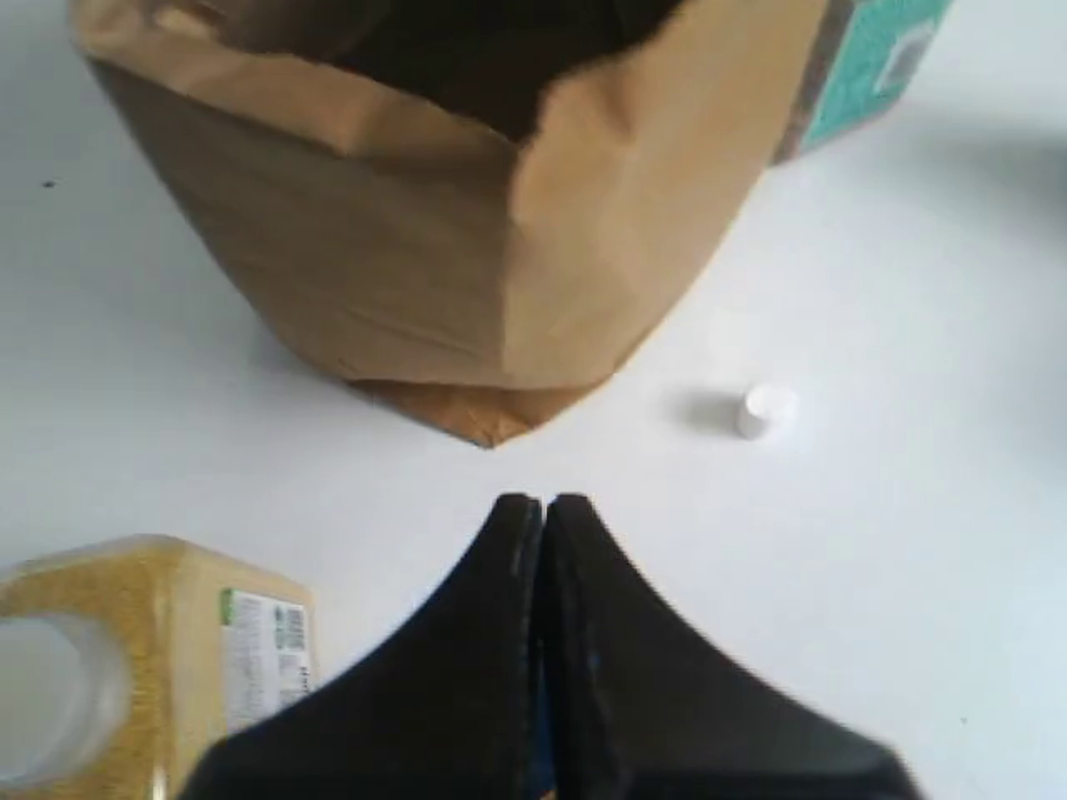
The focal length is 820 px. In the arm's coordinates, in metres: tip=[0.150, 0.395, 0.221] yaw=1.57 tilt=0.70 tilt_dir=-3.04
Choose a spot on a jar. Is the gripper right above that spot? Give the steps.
Jar: at (132, 649)
Spot straight below the gripper: (571, 637)
Error right in the picture ≈ -0.109 m
Error up in the picture ≈ -0.007 m
Picture right, in the arm's axes = (cos(yaw), sin(yaw)) = (cos(1.57), sin(1.57)) = (0.001, 1.000)
Picture up, in the arm's axes = (-sin(yaw), cos(yaw)) = (-1.000, 0.001)
Move = error right × picture right + error up × picture up = -0.109 × (0.001, 1.000) + (-0.007) × (-1.000, 0.001) = (0.007, -0.109) m
Target = tip + move = (0.150, 0.395) + (0.007, -0.109) = (0.157, 0.286) m
Length of the move = √(0.007² + (-0.109)²) = 0.109 m
Lined up (within 0.02 m)? 0.109 ≥ 0.02, so no
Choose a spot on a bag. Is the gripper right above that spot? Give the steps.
Bag: at (415, 249)
Spot straight below the gripper: (571, 637)
Error right in the picture ≈ -0.033 m
Error up in the picture ≈ 0.081 m
Picture right, in the arm's axes = (cos(yaw), sin(yaw)) = (cos(1.57), sin(1.57)) = (0.001, 1.000)
Picture up, in the arm's axes = (-sin(yaw), cos(yaw)) = (-1.000, 0.001)
Move = error right × picture right + error up × picture up = -0.033 × (0.001, 1.000) + 0.081 × (-1.000, 0.001) = (-0.081, -0.033) m
Target = tip + move = (0.150, 0.395) + (-0.081, -0.033) = (0.069, 0.362) m
Length of the move = √((-0.081)² + (-0.033)²) = 0.087 m
Lined up (within 0.02 m)? 0.087 ≥ 0.02, so no
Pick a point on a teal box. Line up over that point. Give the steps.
Teal box: at (866, 59)
Spot straight below the gripper: (571, 637)
Error right in the picture ≈ 0.128 m
Error up in the picture ≈ 0.235 m
Picture right, in the arm's axes = (cos(yaw), sin(yaw)) = (cos(1.57), sin(1.57)) = (0.001, 1.000)
Picture up, in the arm's axes = (-sin(yaw), cos(yaw)) = (-1.000, 0.001)
Move = error right × picture right + error up × picture up = 0.128 × (0.001, 1.000) + 0.235 × (-1.000, 0.001) = (-0.235, 0.128) m
Target = tip + move = (0.150, 0.395) + (-0.235, 0.128) = (-0.085, 0.523) m
Length of the move = √((-0.235)² + 0.128²) = 0.268 m
Lined up before moving (within 0.02 m)? 0.268 ≥ 0.02, so no
